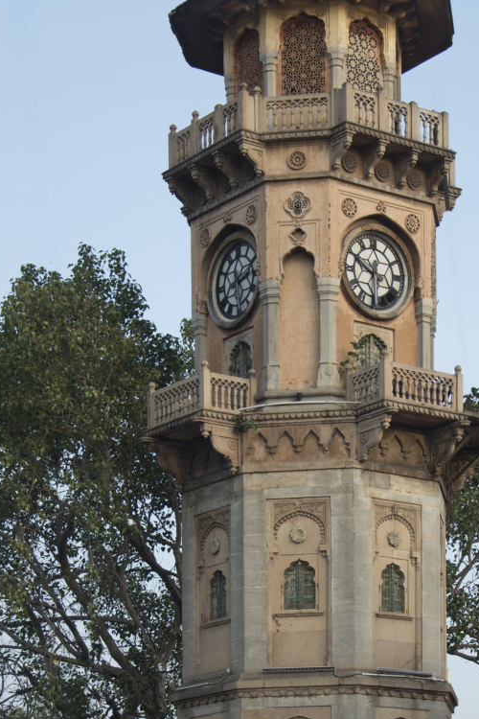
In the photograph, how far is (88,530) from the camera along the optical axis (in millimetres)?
38637

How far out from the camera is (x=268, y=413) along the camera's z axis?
33360 millimetres

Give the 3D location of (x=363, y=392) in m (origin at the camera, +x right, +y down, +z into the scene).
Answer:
(2.43, 0.65, 33.24)

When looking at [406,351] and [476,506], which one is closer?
[406,351]

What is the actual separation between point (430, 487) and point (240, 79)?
987cm

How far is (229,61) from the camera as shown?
37.2m

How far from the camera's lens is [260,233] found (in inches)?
1368

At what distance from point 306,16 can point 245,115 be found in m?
2.94

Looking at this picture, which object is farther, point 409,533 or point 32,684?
point 32,684

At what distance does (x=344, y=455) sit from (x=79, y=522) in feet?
27.7

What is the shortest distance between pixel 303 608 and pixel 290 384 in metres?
4.51

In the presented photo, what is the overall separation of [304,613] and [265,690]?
1.67 m

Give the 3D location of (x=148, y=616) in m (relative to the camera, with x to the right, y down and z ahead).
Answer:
(-2.20, 6.17, 40.64)

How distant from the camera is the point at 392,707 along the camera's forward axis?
1275 inches

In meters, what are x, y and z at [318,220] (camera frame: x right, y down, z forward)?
(1.60, -2.80, 34.46)

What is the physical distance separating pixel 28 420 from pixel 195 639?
288 inches

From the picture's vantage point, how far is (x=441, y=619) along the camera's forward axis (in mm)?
33956

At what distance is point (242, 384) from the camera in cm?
3403

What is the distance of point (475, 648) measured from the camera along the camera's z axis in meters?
43.2

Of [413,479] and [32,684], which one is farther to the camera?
[32,684]

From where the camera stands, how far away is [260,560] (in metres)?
33.0
